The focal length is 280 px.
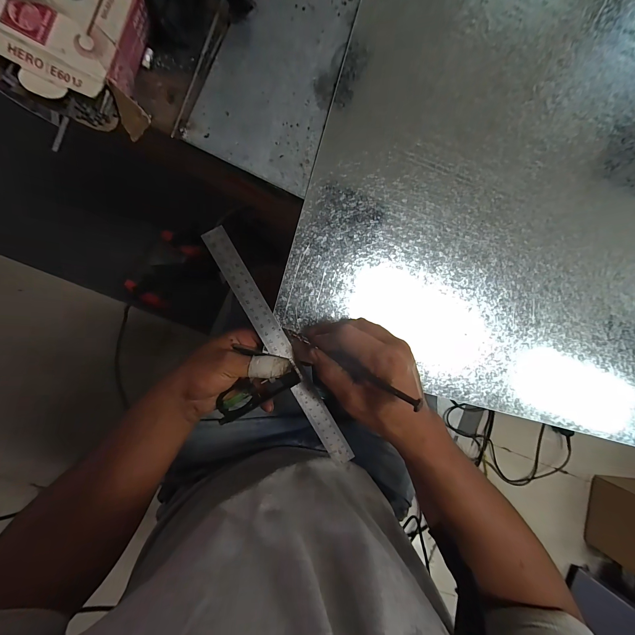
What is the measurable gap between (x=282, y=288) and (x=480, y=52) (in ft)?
1.221

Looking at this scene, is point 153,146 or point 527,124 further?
point 153,146

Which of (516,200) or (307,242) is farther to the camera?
(516,200)

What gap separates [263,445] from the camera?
1.339 feet

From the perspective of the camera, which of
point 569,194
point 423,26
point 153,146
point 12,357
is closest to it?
point 423,26

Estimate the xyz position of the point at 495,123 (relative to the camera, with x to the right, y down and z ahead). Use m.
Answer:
(0.220, -0.239, 0.343)

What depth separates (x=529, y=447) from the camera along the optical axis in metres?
1.131

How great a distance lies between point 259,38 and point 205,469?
0.531m

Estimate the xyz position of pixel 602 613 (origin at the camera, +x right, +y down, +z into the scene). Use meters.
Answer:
(1.160, 1.203, 1.133)

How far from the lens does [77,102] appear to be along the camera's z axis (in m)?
0.255

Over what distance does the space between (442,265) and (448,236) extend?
3.5cm

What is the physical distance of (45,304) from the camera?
1.557 meters

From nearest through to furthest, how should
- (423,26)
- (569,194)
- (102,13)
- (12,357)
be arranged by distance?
(102,13), (423,26), (569,194), (12,357)

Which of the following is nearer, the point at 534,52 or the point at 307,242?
the point at 307,242

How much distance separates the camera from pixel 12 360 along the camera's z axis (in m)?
1.389

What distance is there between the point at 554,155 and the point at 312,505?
20.21 inches

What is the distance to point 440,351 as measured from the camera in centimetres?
34.1

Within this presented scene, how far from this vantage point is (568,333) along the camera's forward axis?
1.203 ft

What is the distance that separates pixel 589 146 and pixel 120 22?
1.796 feet

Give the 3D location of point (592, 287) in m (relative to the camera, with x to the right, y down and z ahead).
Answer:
(0.364, -0.040, 0.369)

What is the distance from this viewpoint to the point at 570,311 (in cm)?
36.6

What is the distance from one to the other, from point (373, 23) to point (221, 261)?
32.2 cm

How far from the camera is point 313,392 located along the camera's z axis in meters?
0.323
